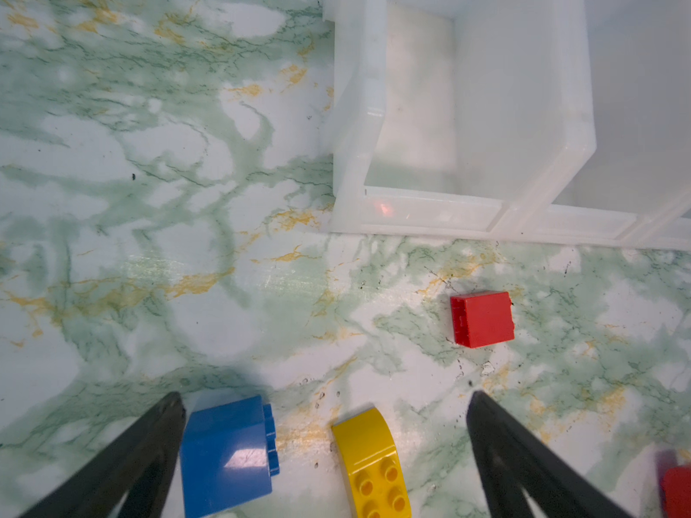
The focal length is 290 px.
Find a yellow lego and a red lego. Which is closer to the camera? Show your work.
Yellow lego: pixel (376, 490), depth ≈ 16.6 cm
Red lego: pixel (483, 320), depth ≈ 20.1 cm
Comparison: 16.6 < 20.1
Answer: yellow lego
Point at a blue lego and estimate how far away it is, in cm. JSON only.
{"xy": [229, 465], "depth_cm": 13.7}
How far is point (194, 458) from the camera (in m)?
0.133
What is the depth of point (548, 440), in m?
0.225
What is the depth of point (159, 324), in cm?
16.3
